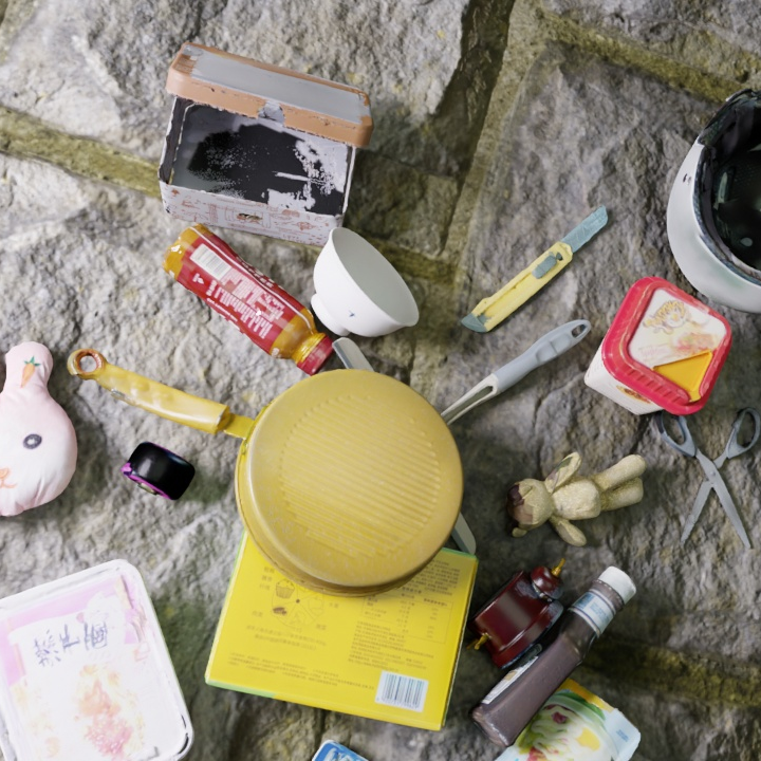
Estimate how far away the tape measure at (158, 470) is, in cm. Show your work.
Endpoints: (130, 455), (189, 486)
Physical size ≈ 5.9 cm
Size in the image = √((189 − 130)² + (486 − 455)²) = 67 px
Focal length ≈ 970 px
Depth = focal length × physical size ÷ size in the image = 970 × 5.9 ÷ 67 = 85.4 cm
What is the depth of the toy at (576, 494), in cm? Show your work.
Endpoints: (507, 496), (643, 496)
Physical size ≈ 13.4 cm
Size in the image = 643 − 507 = 136 px
Depth = focal length × physical size ÷ size in the image = 970 × 13.4 ÷ 136 = 95.6 cm
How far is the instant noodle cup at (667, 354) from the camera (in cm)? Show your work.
Endpoints: (693, 296), (633, 413)
Physical size ≈ 13.2 cm
Size in the image = √((693 − 633)² + (413 − 296)²) = 131 px
Depth = focal length × physical size ÷ size in the image = 970 × 13.2 ÷ 131 = 97.7 cm
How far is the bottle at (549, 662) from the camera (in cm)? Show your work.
Endpoints: (631, 578), (486, 734)
Physical size ≈ 19.8 cm
Size in the image = √((631 − 486)² + (734 − 578)²) = 213 px
Depth = focal length × physical size ÷ size in the image = 970 × 19.8 ÷ 213 = 90.2 cm
